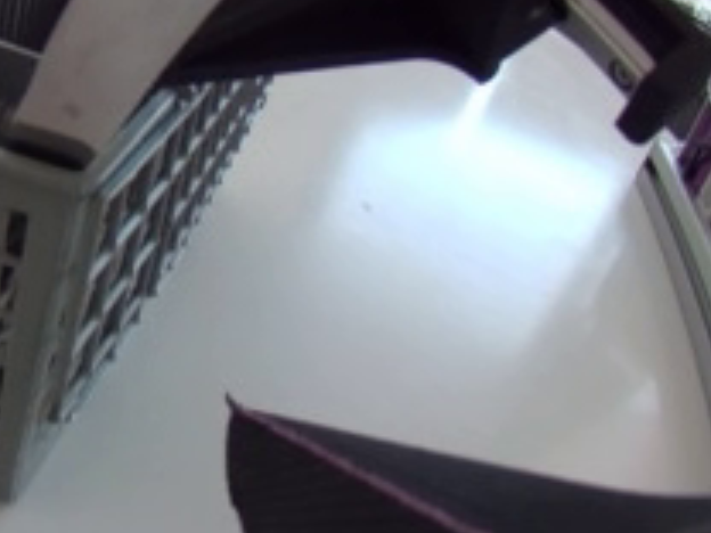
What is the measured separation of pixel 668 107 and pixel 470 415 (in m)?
0.192

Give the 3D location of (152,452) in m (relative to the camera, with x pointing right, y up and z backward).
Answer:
(-0.062, -0.060, -0.237)

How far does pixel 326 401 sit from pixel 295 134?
0.200 metres

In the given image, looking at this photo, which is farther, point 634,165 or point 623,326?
point 634,165

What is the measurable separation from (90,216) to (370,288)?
215 mm

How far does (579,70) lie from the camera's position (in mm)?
822

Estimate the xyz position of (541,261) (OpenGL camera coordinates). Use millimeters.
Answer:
(109, 2, -440)

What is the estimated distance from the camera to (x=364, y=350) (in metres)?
0.319

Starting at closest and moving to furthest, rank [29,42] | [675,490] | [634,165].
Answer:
[29,42] < [675,490] < [634,165]

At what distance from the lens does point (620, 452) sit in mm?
337

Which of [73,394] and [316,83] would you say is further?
[316,83]

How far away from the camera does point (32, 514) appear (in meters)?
0.201

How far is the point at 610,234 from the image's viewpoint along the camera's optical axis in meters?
0.509

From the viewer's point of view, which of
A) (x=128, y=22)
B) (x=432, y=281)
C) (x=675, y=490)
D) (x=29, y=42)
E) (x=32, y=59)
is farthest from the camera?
(x=432, y=281)

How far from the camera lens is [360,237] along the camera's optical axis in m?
0.384

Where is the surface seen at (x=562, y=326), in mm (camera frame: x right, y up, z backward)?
(110, -31, -397)

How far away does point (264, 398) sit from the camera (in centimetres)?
27.6

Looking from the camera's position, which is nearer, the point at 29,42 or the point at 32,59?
the point at 32,59

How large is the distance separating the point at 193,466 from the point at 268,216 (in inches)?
6.06

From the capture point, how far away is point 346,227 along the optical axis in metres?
0.386

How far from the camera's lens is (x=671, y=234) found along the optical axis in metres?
0.519

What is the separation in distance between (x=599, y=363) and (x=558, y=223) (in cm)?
12.7

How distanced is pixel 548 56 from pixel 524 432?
58.9cm
